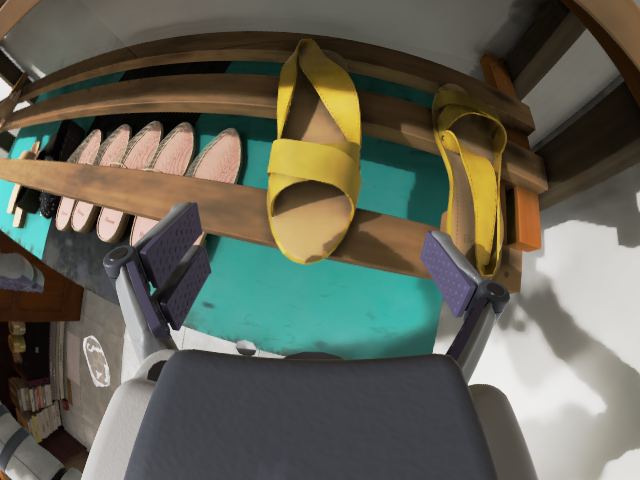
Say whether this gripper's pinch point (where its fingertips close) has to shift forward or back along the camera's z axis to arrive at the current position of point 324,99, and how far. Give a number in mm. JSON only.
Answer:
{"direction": "forward", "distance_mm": 64}

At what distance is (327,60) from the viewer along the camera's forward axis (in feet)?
0.66

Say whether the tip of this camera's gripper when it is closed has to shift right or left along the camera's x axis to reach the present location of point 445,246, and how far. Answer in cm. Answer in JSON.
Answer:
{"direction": "right", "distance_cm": 6.4}

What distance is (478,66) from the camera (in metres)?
0.37

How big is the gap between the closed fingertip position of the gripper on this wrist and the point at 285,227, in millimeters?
72

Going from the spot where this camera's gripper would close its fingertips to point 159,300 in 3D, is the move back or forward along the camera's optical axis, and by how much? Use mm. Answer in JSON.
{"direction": "back", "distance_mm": 36}

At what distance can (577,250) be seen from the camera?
13.61 inches

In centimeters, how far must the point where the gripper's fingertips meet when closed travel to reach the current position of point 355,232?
8.4

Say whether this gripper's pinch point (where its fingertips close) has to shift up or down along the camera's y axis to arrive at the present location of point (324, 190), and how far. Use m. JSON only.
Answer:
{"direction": "up", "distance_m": 0.042}

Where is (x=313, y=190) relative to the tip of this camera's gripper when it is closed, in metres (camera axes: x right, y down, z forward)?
(-0.002, -0.041, 0.074)

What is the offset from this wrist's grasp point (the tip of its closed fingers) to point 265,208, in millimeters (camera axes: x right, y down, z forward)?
(-43, -27, 79)

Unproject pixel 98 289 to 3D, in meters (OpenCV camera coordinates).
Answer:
(-0.405, 0.090, 0.338)

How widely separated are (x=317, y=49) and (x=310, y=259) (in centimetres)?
20.9

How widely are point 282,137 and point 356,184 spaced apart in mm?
84

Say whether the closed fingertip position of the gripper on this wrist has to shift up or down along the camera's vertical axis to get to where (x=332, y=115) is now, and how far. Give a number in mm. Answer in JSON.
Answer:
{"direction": "up", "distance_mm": 109}

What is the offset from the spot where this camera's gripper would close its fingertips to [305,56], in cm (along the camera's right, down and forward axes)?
(-1.1, -18.3, 7.6)

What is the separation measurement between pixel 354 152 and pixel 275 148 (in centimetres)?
6.0

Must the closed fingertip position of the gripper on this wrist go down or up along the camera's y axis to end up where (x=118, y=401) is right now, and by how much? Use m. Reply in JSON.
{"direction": "down", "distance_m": 0.029}

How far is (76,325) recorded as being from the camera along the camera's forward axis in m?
1.06

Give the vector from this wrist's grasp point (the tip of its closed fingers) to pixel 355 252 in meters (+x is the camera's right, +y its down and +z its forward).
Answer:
(0.032, 0.009, 0.073)
